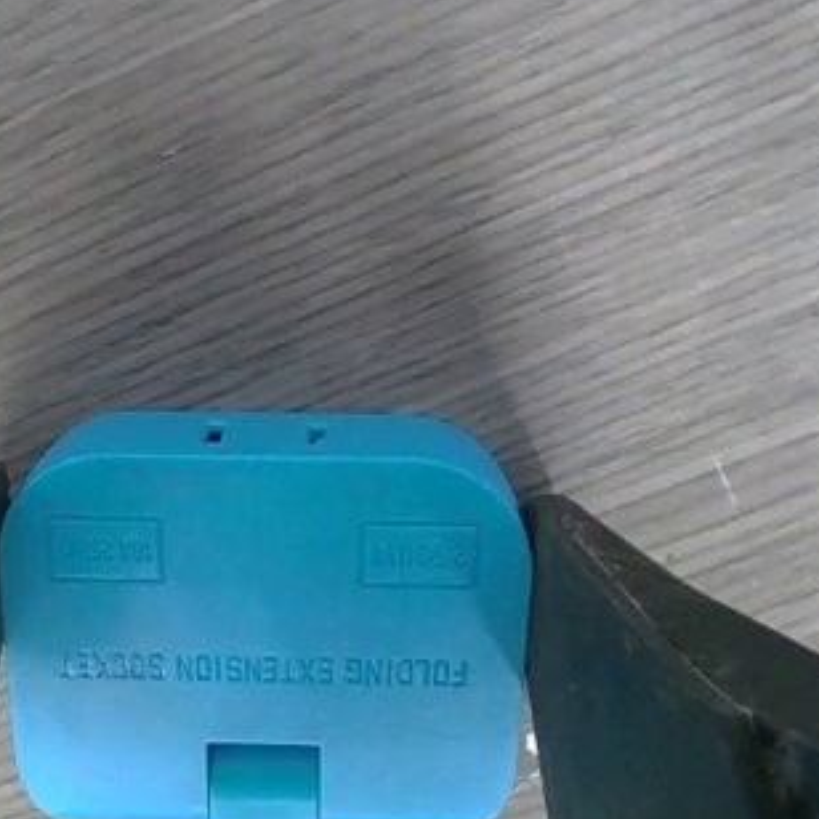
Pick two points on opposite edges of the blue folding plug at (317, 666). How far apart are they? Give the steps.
Real size ≈ 6.0 cm
Edge pixels: (9, 666), (522, 666)
Size in the image = 522 − 9 = 513 px
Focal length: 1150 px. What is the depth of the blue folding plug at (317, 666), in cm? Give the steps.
Depth = focal length × real size ÷ size in the image = 1150 × 6.0 ÷ 513 = 13.5 cm
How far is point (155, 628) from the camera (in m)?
0.133
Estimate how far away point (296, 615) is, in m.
0.132
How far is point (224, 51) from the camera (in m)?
0.136
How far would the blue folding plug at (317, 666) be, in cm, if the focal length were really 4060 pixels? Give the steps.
Depth = focal length × real size ÷ size in the image = 4060 × 6.0 ÷ 513 = 47.5 cm
